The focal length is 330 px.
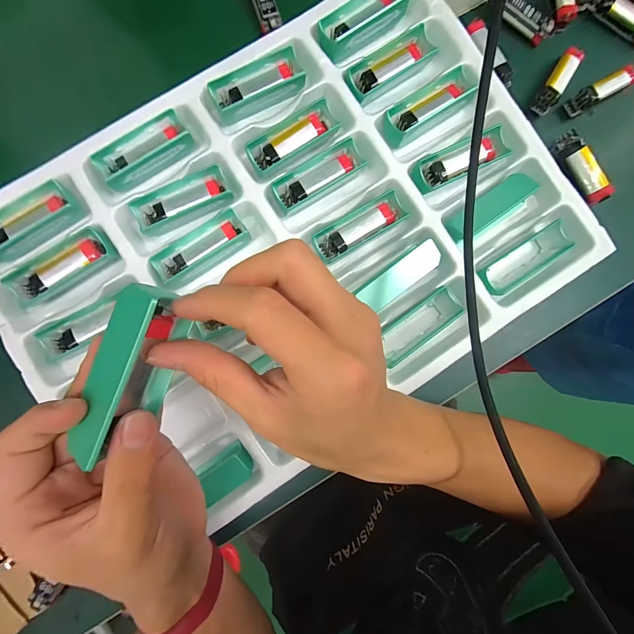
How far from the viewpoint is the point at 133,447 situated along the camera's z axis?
5.61 inches

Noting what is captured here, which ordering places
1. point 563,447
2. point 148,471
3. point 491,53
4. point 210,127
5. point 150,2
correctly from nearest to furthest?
point 148,471 < point 491,53 < point 563,447 < point 210,127 < point 150,2

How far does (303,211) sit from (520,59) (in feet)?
0.846

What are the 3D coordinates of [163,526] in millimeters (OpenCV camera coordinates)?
(-73, 100, 157)

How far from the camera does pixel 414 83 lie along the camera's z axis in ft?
0.980

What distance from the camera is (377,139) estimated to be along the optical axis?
0.900 ft

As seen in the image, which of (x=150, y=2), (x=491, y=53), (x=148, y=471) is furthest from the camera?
(x=150, y=2)

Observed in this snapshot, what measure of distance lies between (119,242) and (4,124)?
2.240ft

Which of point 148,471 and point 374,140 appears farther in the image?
point 374,140

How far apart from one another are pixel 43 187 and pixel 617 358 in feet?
2.840

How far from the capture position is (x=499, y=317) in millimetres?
269

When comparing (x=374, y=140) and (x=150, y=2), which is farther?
(x=150, y=2)

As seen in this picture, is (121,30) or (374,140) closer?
(374,140)

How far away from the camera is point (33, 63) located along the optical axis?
666 millimetres

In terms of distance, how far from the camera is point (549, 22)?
29.5 centimetres

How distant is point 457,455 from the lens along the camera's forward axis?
0.196m

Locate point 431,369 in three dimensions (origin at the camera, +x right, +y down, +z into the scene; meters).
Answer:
(0.093, 0.042, 0.265)

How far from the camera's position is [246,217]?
0.935 ft

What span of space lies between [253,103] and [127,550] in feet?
1.036

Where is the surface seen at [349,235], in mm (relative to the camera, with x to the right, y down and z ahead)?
(28, -69, 275)

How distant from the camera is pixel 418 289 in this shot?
284 millimetres

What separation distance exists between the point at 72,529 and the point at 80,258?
202 mm

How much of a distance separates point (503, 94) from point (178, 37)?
92.4 cm
